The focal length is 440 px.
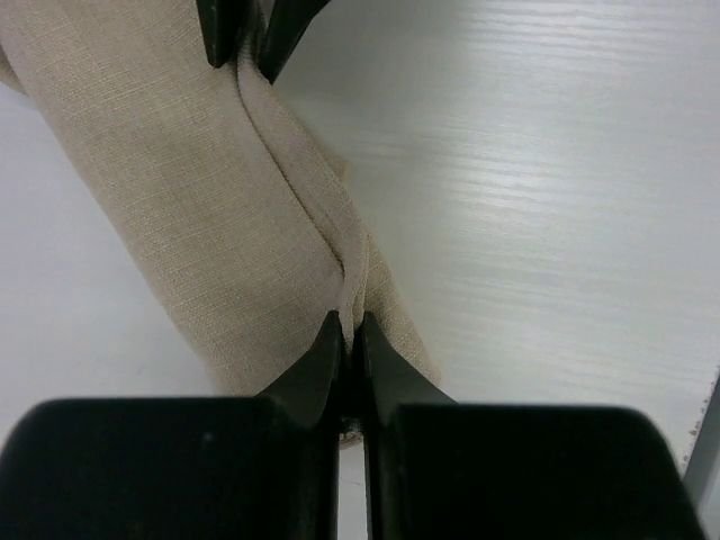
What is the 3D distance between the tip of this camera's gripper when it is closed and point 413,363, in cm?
3.1

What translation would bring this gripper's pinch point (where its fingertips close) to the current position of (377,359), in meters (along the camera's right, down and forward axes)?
(0.007, 0.002, -0.044)

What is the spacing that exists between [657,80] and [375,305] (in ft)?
0.393

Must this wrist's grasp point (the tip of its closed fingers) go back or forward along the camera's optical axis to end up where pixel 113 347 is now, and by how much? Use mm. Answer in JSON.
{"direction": "forward", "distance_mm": 34}

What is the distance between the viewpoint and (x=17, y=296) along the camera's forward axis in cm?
18.4

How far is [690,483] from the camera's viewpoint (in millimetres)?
168

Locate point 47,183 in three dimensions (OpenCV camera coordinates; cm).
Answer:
(-12.4, -3.5, 17.3)

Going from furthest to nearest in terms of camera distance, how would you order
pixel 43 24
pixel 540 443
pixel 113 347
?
pixel 113 347, pixel 43 24, pixel 540 443

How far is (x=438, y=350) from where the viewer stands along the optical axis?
16.8 cm

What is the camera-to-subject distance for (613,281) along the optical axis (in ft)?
0.515

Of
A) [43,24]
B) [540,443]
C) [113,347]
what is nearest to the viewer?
[540,443]

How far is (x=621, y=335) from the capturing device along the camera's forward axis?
16.0 cm

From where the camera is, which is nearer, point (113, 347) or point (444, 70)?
point (444, 70)

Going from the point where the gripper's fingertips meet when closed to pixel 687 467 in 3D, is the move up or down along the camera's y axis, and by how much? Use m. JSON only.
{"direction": "down", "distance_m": 0.056}

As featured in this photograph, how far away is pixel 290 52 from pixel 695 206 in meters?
0.143

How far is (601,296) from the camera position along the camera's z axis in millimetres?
158

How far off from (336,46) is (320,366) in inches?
4.42

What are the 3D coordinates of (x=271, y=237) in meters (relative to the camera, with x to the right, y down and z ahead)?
(-0.032, -0.012, 0.157)

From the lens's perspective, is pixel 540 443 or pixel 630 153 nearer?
pixel 540 443

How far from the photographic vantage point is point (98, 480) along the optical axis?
0.031 metres

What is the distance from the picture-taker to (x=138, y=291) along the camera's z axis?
0.177m

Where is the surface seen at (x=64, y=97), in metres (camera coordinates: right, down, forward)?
(-0.102, -0.060, 0.150)

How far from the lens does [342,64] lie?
0.153m

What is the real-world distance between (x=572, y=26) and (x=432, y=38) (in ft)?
0.149

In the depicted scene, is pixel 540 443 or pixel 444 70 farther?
pixel 444 70

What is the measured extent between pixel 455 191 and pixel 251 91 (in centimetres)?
7.7

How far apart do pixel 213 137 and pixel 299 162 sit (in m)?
0.032
